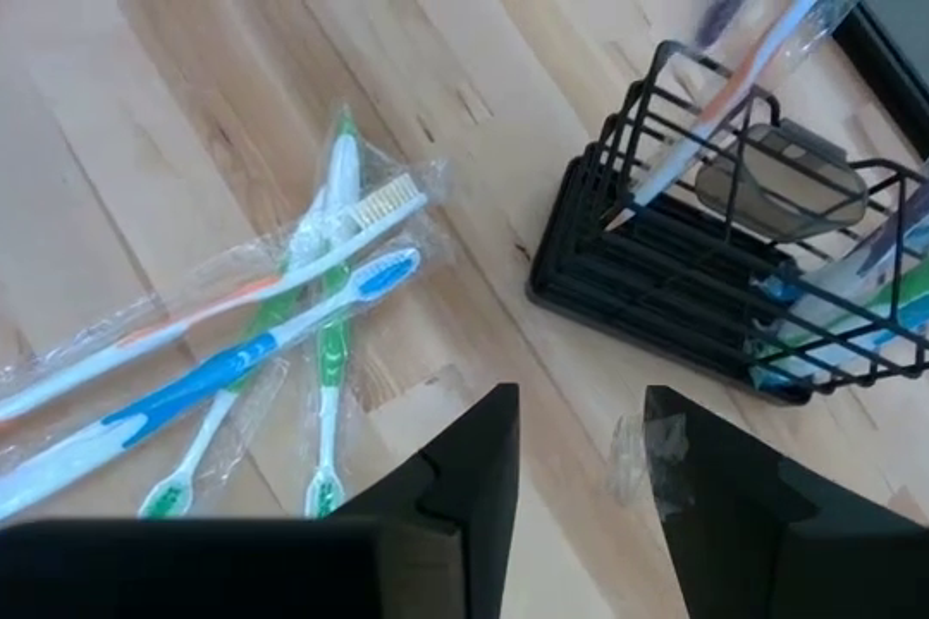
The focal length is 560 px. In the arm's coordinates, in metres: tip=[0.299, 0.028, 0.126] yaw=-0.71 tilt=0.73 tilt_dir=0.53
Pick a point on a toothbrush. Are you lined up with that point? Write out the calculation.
Toothbrush: pixel (110, 437)
Spot straight below the gripper: (462, 456)
Error right in the picture ≈ -0.127 m
Error up in the picture ≈ 0.003 m
Picture right, in the arm's axes = (cos(yaw), sin(yaw)) = (cos(-0.71), sin(-0.71)) = (0.758, -0.652)
Picture up, in the arm's axes = (-sin(yaw), cos(yaw)) = (0.652, 0.758)
Move = error right · picture right + error up · picture up = -0.127 · (0.758, -0.652) + 0.003 · (0.652, 0.758) = (-0.094, 0.085) m
Target = tip + move = (0.299, 0.028) + (-0.094, 0.085) = (0.205, 0.113) m
Distance to move = √((-0.094)² + 0.085²) = 0.127 m
Lined up (within 0.02 m)? 0.127 ≥ 0.02, so no
